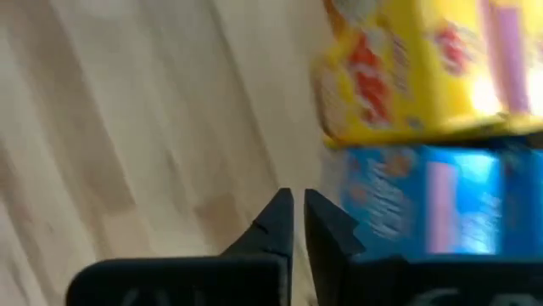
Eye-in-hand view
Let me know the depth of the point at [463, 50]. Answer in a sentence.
It's about 5.6 inches away.
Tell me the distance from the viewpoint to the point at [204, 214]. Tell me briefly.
Somewhere near 10.3 inches.
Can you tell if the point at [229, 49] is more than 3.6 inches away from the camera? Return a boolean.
True
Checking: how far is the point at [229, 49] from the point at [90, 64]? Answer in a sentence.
That's roughly 4.8 inches.
